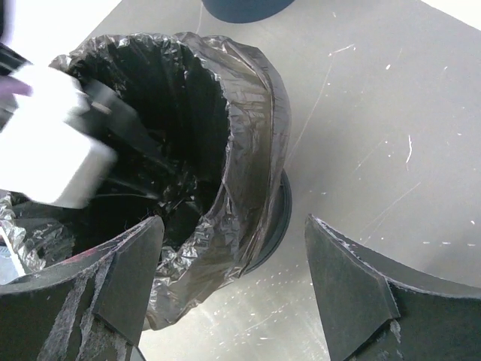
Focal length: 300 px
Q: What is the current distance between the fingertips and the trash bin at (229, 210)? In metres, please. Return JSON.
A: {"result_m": 0.063}
